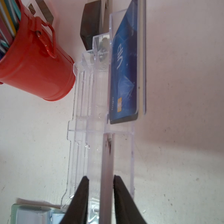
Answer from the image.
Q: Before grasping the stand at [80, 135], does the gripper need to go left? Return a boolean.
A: true
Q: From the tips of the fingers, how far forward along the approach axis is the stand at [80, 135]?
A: 108 mm
